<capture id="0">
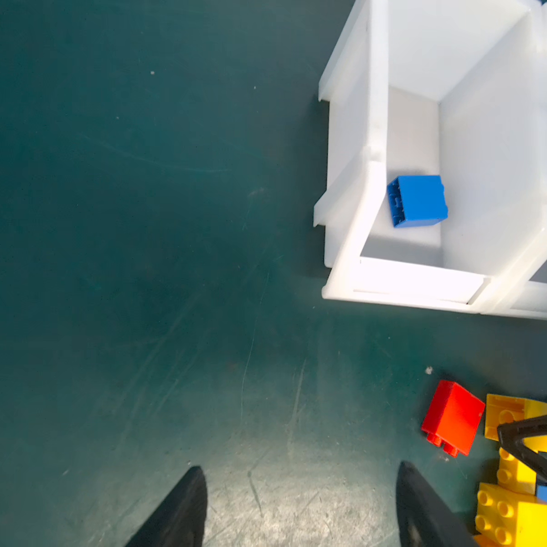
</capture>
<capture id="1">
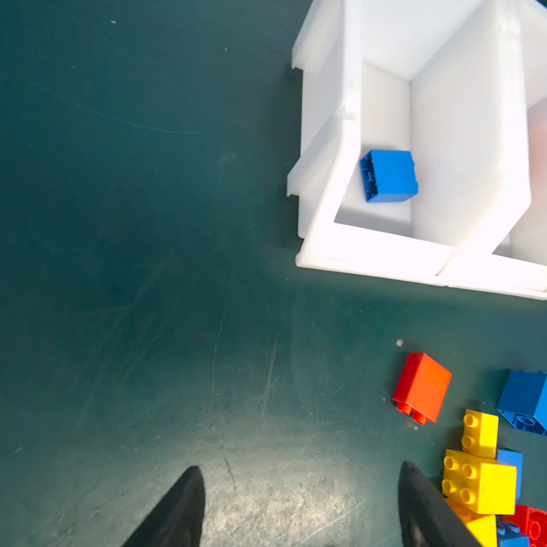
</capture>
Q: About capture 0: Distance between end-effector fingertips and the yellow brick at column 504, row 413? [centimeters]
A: Looks like 20.6cm.
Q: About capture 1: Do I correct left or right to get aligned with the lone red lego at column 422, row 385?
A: right
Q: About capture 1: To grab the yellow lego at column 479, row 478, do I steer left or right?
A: Going by the photo, right.
